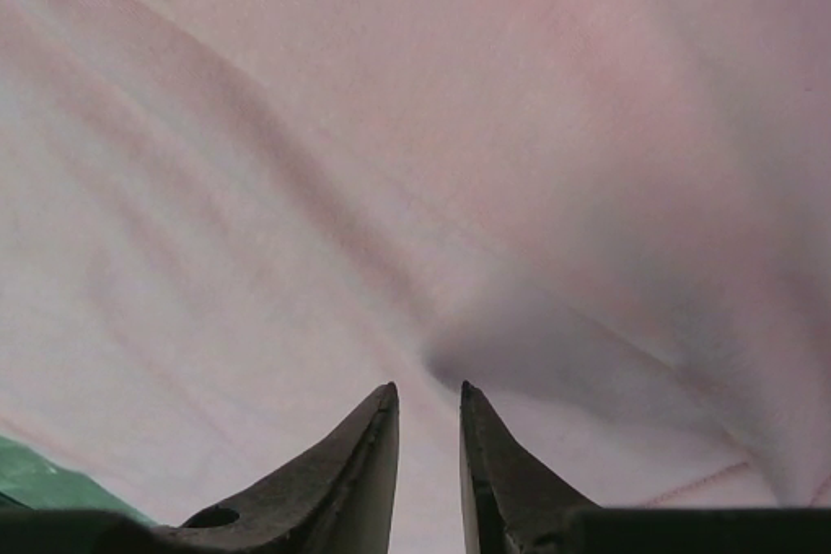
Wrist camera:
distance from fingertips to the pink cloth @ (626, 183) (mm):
67
